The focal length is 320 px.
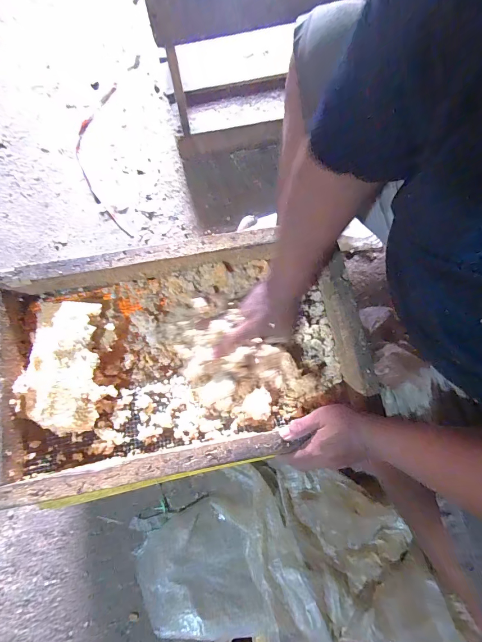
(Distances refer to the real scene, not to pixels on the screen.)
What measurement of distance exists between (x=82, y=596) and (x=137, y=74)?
53.99 inches

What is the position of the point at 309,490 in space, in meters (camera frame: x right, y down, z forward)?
(0.135, 0.340, 0.611)

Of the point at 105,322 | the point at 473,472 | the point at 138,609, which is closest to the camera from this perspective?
the point at 473,472

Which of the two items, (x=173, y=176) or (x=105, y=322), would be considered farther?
(x=173, y=176)

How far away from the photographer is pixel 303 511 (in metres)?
0.64

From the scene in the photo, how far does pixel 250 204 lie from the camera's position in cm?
90.7

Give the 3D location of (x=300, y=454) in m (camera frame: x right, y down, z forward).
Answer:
(0.086, 0.196, 0.452)

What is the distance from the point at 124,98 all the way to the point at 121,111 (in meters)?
0.04

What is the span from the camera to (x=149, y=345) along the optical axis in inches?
22.72

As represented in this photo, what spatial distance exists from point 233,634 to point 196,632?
2.70 inches

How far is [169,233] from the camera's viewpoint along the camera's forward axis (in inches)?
33.66

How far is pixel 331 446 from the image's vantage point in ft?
1.43

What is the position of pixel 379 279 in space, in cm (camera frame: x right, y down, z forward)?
(34.8, -9.9, 82.9)

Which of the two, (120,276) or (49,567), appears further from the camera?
(49,567)

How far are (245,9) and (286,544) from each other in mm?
978

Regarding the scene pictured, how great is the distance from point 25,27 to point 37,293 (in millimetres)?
1057

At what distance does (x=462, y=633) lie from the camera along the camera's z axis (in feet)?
1.62

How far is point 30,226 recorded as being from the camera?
0.85m

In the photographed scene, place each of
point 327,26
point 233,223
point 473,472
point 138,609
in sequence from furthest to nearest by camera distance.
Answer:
point 233,223, point 138,609, point 327,26, point 473,472

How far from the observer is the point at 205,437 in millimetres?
514

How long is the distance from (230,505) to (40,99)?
1205 mm

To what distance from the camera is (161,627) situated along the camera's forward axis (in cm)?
55.0

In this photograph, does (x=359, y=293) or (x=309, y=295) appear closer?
(x=309, y=295)
